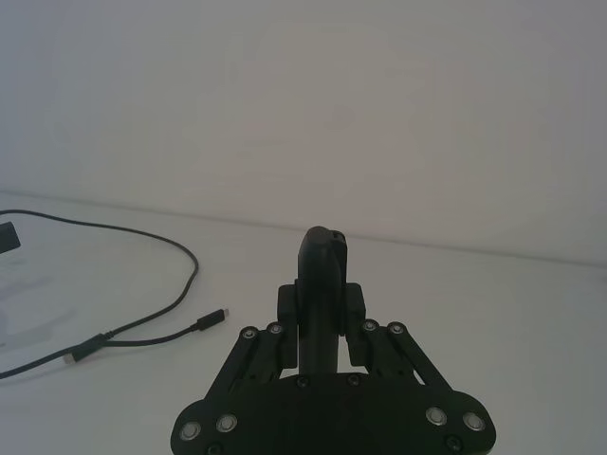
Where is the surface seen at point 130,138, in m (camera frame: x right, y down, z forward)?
(-0.258, -0.131, 0.547)

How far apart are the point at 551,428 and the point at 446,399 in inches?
8.60

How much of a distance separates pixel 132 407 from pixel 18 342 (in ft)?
0.485

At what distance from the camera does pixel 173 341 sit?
34.4 cm

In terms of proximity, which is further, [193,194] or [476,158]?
[193,194]

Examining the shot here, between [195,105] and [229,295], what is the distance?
26.7cm

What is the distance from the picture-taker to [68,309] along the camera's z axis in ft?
1.244

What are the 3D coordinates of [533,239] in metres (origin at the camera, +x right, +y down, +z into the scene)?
(0.308, 0.016, 0.499)

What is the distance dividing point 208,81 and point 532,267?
0.466 metres

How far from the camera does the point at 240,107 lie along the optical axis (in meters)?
0.494

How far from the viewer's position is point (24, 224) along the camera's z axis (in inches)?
20.24

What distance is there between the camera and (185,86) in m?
0.495

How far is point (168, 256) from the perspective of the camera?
467mm

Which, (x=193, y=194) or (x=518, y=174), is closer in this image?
(x=518, y=174)

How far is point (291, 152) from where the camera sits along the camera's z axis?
0.511 metres

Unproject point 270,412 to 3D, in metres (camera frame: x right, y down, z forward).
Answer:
(-0.009, 0.051, 0.101)

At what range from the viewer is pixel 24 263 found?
1.449 ft

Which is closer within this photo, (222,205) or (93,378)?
(93,378)

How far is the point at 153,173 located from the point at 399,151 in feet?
1.202

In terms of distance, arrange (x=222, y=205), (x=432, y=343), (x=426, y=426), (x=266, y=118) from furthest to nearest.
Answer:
(x=222, y=205), (x=266, y=118), (x=432, y=343), (x=426, y=426)

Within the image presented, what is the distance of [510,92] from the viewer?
1.385 feet

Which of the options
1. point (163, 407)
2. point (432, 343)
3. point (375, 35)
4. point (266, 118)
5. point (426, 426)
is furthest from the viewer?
point (266, 118)

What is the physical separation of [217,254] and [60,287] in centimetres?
17.6
